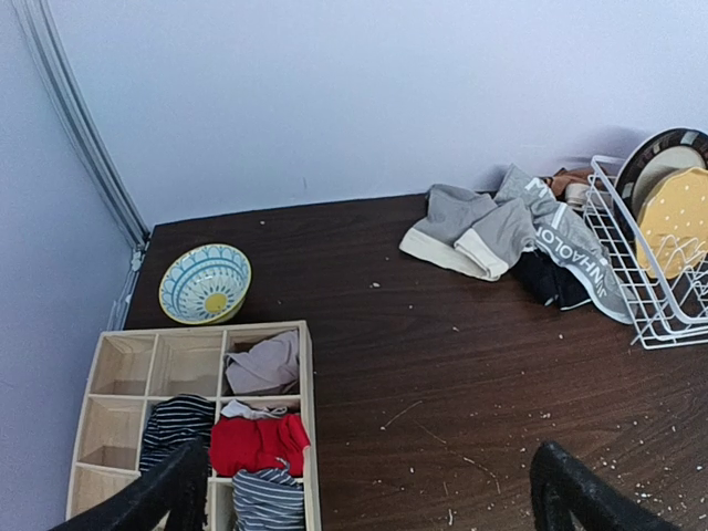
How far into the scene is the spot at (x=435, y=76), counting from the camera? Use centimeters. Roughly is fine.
around 45 centimeters
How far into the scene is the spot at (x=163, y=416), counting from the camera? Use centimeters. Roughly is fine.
around 32 centimeters
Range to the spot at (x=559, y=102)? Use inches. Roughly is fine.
around 19 inches
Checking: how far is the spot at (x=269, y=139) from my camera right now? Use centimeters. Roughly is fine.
around 50 centimeters
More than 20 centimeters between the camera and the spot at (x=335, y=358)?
yes
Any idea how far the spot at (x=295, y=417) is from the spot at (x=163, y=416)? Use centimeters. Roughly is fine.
around 14 centimeters
